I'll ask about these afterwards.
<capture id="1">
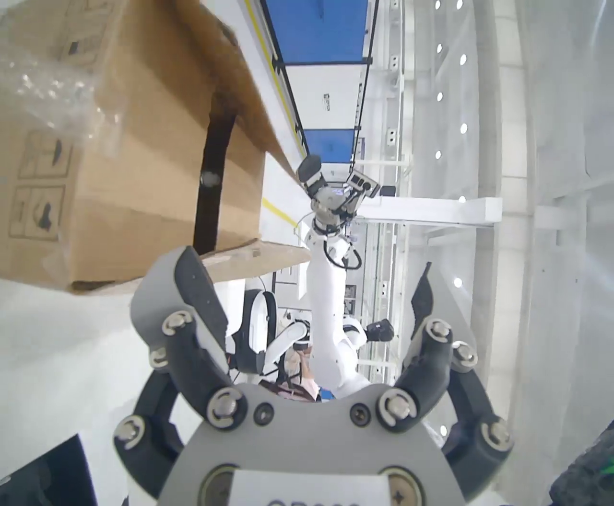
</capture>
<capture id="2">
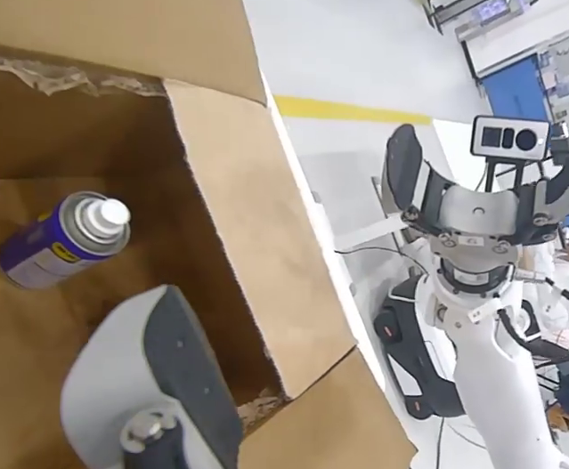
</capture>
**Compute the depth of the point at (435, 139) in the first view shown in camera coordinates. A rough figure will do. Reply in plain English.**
Its depth is about 6.2 m.

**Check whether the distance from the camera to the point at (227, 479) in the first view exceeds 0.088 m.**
No.

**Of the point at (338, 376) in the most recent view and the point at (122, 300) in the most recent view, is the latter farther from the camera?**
Yes.

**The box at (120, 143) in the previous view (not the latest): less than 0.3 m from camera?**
Yes.

